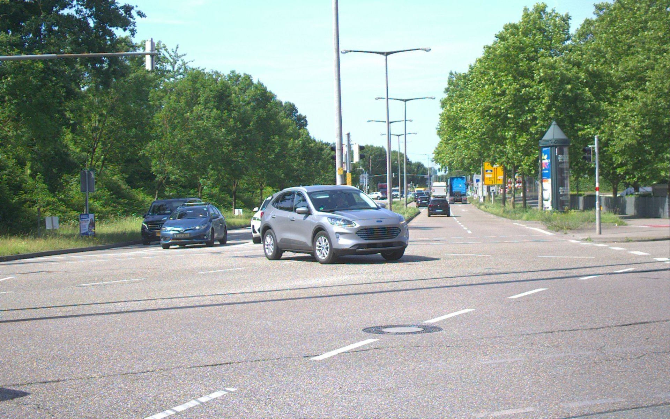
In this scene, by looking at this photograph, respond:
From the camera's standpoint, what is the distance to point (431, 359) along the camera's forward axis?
35.4 feet

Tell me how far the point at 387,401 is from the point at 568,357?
263 centimetres

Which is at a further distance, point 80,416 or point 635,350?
point 635,350

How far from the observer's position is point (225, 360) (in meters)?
11.0

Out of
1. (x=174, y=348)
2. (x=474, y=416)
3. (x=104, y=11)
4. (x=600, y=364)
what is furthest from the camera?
(x=104, y=11)

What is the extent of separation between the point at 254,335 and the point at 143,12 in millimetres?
41402

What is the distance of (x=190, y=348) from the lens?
39.2ft

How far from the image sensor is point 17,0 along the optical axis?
1862 inches

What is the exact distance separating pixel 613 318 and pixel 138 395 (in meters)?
6.51

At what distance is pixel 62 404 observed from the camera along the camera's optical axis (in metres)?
9.06

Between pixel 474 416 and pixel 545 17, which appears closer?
pixel 474 416

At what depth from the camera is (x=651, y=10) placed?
70823 mm

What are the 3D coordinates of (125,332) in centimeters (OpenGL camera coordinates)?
(-235, -143, -1359)

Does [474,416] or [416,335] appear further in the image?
[416,335]

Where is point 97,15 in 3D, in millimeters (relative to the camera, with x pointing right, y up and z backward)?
(-10362, 8277, -52676)

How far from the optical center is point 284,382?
31.8ft

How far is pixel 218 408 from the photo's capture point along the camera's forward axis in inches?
342

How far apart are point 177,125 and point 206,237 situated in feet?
105

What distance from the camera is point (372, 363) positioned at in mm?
10674

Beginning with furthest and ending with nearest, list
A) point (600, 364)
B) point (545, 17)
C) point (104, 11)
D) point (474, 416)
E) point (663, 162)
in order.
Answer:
point (545, 17) → point (663, 162) → point (104, 11) → point (600, 364) → point (474, 416)

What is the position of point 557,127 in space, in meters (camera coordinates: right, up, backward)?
(13.18, 4.50, -70.18)

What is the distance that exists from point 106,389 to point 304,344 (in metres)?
2.87

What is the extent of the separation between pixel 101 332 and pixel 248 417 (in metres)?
5.61
